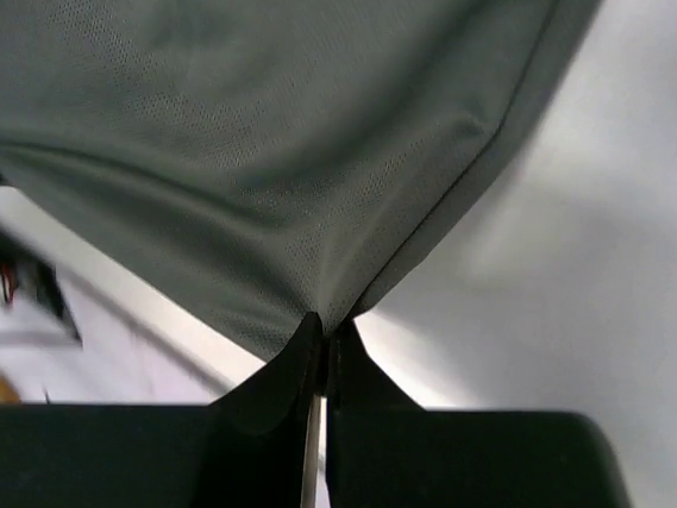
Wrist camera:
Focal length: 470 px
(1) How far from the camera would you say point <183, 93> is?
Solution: 17 centimetres
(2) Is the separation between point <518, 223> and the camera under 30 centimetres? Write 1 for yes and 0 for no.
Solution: 1
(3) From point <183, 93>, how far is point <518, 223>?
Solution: 13 centimetres
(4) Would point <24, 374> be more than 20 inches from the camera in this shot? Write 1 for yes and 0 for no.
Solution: 1
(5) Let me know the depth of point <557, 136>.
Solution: 12 centimetres
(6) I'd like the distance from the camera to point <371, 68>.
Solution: 13 centimetres
